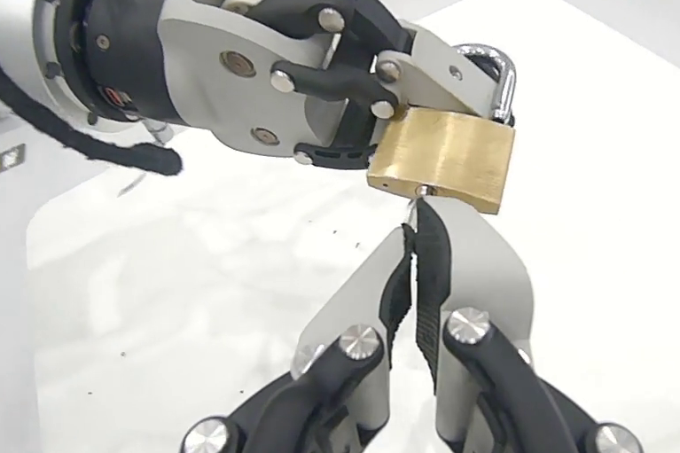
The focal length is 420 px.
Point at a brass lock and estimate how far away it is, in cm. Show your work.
Position in the image: (443, 159)
Opposite edges: (379, 143), (508, 170)
Apparent size = sqrt((508 - 379)^2 + (170 - 143)^2) = 132 px
Actual size: about 4.6 cm
Distance from the camera = focal length * actual size / apparent size = 420 * 4.6 / 132 = 14.6 cm
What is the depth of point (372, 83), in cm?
13.9
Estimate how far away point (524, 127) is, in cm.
36.8
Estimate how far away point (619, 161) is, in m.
0.333
